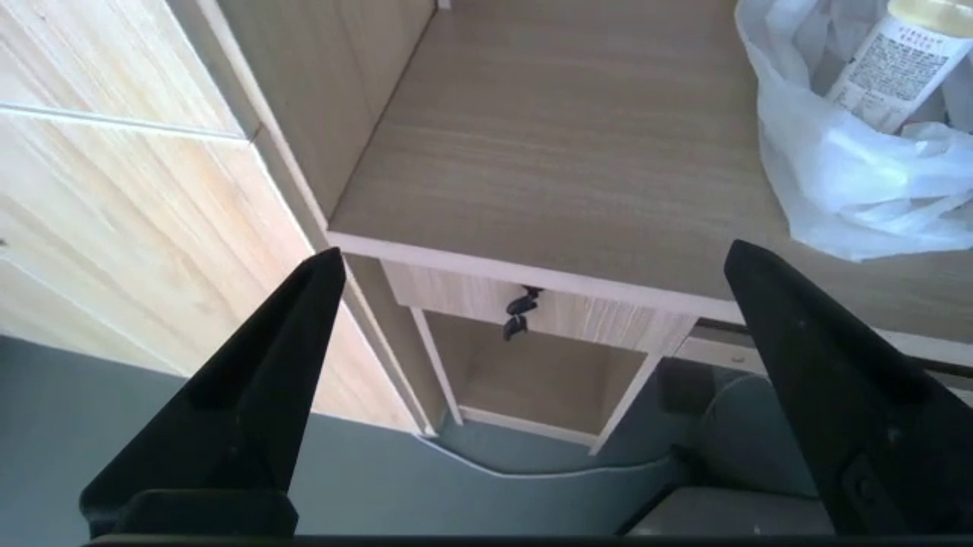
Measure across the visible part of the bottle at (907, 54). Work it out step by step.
True size ~ 5.6 cm
Edges: (871, 29), (942, 79)
Size in pixels = sqrt((942 - 871)**2 + (79 - 29)**2) = 87 px
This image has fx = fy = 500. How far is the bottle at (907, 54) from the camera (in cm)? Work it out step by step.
Distance from the camera = focal length * true size / size in pixels = 500 * 5.6 / 87 = 32.2 cm
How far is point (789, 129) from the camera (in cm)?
35.2
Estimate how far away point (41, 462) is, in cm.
98.0
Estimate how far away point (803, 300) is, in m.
0.10
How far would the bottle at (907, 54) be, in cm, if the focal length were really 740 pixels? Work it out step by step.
Distance from the camera = focal length * true size / size in pixels = 740 * 5.6 / 87 = 47.6 cm
